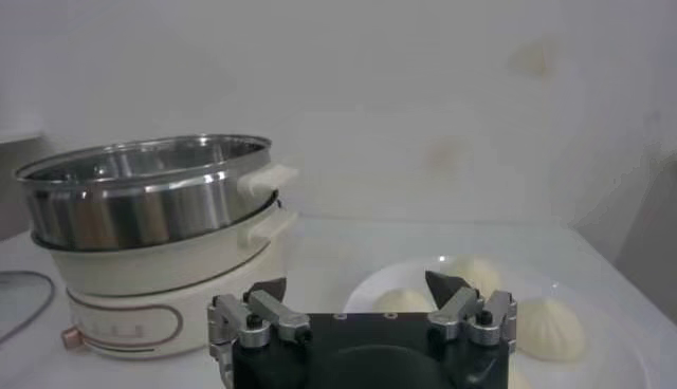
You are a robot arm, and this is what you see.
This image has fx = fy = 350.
(1) Work out how far point column 1, row 122 is from the camera's viewpoint. Use cm.
Solution: 89.9 cm.
(2) Which is the closer of the two, point column 467, row 156 or point column 76, row 141?
Solution: The closer one is point column 467, row 156.
(3) Now determine: point column 44, row 325 or point column 501, row 146, which is farther from the camera?
Solution: Point column 501, row 146 is the farther one.
